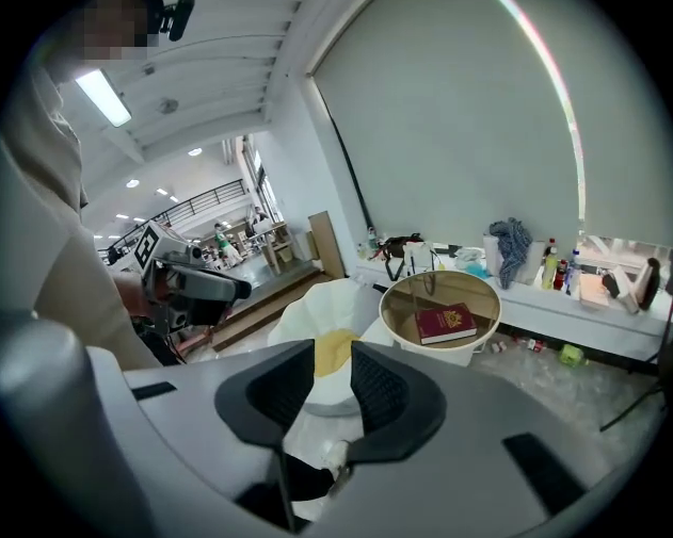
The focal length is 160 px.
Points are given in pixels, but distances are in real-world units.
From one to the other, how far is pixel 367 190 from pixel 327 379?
1661 millimetres

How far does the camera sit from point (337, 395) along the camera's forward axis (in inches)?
27.55

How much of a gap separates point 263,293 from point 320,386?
6.057 feet

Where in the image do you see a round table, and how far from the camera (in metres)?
[391,312], 0.908 metres

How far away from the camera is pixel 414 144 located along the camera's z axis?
2.994 feet

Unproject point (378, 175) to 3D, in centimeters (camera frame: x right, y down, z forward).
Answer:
(38.9, -87.1, 134.4)

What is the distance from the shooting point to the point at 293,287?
237.5 centimetres

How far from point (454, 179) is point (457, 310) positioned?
0.834 m

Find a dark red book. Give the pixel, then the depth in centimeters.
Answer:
(446, 322), 54.6 centimeters

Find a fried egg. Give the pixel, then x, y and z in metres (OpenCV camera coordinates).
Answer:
(305, 316), at (-0.238, 0.371, 1.207)

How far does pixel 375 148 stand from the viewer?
119.5cm

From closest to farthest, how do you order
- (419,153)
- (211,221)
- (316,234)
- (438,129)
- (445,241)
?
1. (438,129)
2. (419,153)
3. (445,241)
4. (316,234)
5. (211,221)

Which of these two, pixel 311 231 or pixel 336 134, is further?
pixel 311 231

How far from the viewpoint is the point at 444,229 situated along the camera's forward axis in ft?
3.502

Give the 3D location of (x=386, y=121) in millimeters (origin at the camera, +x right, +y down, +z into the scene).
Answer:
(399, -1157, 967)

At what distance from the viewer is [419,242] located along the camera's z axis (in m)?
1.132

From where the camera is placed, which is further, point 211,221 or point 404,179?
point 211,221

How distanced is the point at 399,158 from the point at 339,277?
1670 mm

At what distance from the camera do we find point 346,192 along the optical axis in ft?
5.258

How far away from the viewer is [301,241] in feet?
9.021
